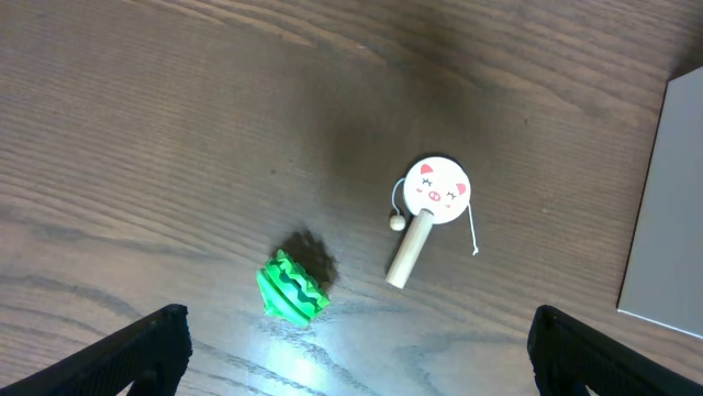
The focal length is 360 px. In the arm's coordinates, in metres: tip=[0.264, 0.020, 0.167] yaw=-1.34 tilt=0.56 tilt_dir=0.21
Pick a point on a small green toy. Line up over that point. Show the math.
Small green toy: pixel (297, 301)
Where the gripper would land: (350, 266)
Error right in the image: about -0.034 m
Error up in the image: about -0.019 m
Image right, in the arm's axes = (cos(yaw), sin(yaw)) = (cos(-1.34), sin(-1.34)) = (0.229, -0.973)
Image up, in the arm's axes = (-sin(yaw), cos(yaw)) = (0.973, 0.229)
Move = error right * image right + error up * image up = -0.034 * (0.229, -0.973) + (-0.019) * (0.973, 0.229) = (-0.026, 0.029) m
Target = tip + move = (0.264, 0.020) + (-0.026, 0.029) = (0.238, 0.049) m
Length of the move = sqrt((-0.026)^2 + 0.029^2) = 0.039 m
Lined up before the move (within 0.02 m)? 0.039 >= 0.02, so no
